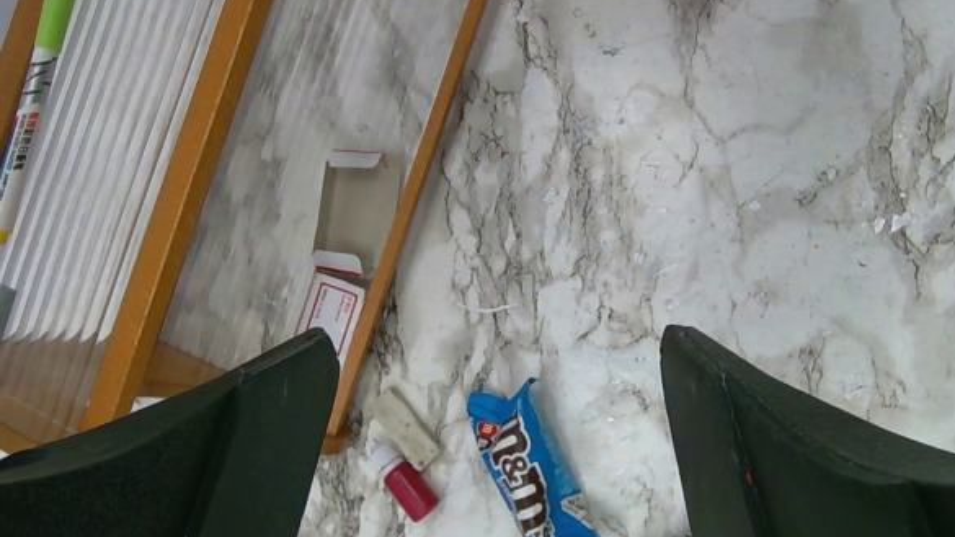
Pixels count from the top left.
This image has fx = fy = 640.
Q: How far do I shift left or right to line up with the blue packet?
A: Right by 0.2 inches.
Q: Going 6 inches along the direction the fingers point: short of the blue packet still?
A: No.
